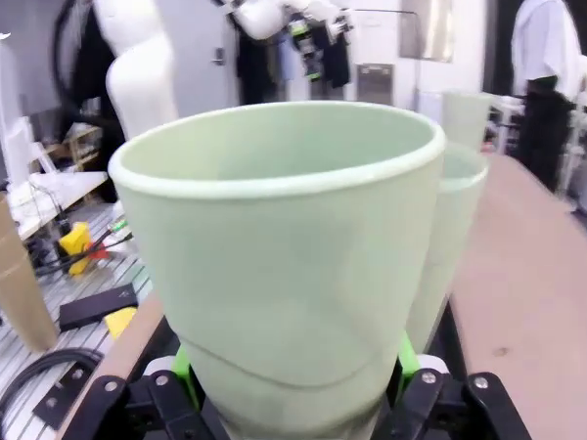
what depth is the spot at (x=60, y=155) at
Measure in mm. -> The depth is 2576 mm.
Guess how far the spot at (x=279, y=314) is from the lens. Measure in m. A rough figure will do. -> About 0.07 m from the camera.
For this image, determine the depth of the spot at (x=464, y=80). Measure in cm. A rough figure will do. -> Close to 348 cm.
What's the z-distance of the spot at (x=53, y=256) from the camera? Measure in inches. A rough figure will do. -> Close to 25 in.
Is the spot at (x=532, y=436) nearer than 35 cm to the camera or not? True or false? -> true
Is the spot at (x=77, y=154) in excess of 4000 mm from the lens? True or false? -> false
